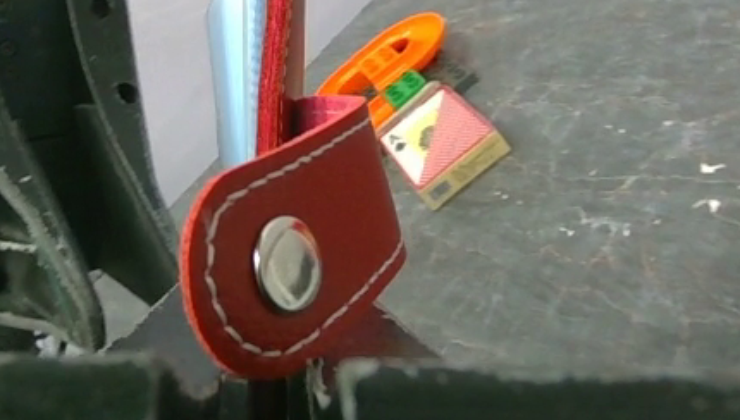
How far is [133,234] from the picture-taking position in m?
0.217

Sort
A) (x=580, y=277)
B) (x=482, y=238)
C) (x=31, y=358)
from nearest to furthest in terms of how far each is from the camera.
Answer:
(x=31, y=358) → (x=580, y=277) → (x=482, y=238)

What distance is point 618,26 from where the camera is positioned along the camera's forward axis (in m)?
0.516

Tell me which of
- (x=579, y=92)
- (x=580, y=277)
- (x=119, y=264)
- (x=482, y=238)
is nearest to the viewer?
(x=119, y=264)

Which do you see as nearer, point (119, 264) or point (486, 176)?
point (119, 264)

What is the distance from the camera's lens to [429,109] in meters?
0.550

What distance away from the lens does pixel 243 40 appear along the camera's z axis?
0.114m

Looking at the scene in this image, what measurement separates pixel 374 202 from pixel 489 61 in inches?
19.99

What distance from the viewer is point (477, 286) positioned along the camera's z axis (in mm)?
436

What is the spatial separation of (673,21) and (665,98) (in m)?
0.072

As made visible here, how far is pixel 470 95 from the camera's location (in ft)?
1.870

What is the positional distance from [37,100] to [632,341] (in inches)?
10.82

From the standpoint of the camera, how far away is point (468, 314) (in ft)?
1.396

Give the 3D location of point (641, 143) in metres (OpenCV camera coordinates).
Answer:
(0.150, -0.038, 0.434)

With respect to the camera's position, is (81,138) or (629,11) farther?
(629,11)

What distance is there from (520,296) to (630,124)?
124 millimetres

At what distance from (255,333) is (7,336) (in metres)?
0.477

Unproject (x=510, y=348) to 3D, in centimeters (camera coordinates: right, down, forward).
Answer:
(6.9, 6.9, 39.5)

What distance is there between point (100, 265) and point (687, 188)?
0.294 m

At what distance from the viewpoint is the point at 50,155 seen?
23.0 centimetres

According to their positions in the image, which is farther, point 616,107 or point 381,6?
point 381,6

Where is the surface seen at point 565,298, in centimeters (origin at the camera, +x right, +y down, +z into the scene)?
(9.7, 4.3, 39.5)

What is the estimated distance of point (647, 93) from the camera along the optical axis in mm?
457
